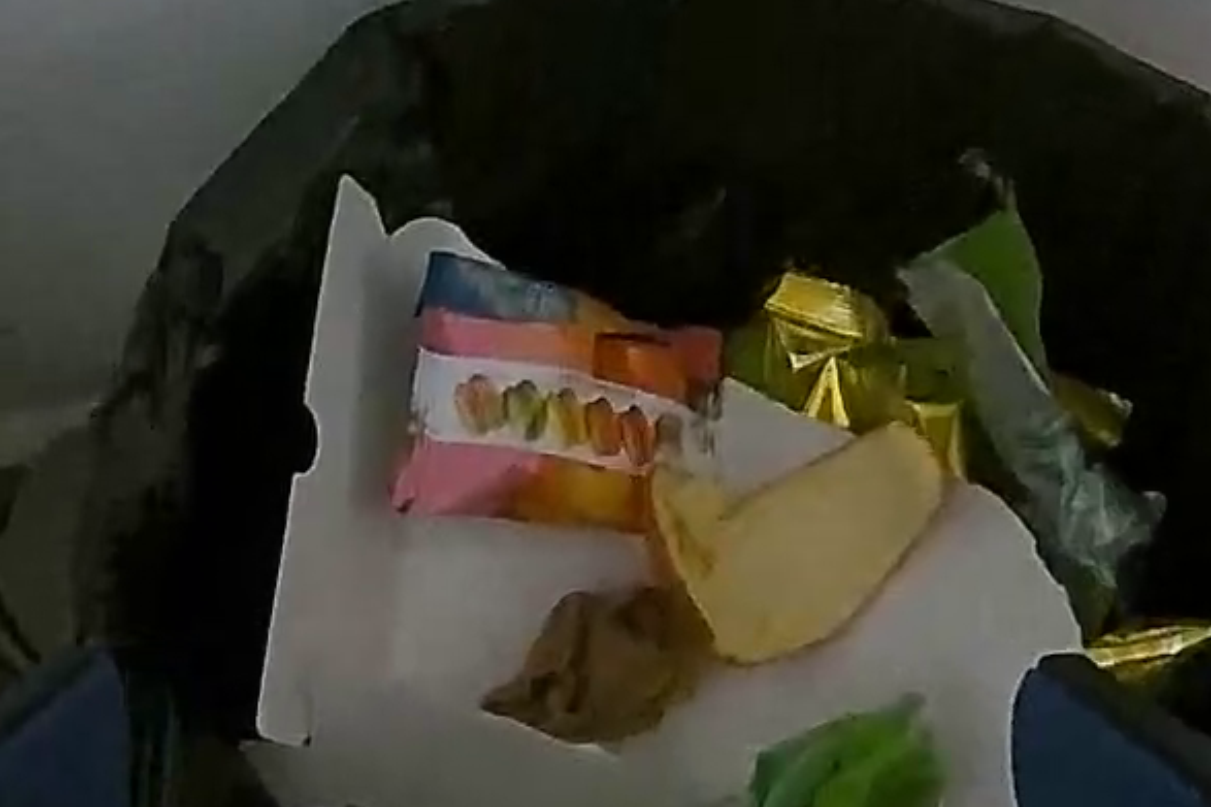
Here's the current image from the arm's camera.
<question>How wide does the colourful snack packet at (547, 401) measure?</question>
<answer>around 5 centimeters</answer>
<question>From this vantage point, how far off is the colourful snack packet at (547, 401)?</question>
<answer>around 33 centimeters</answer>
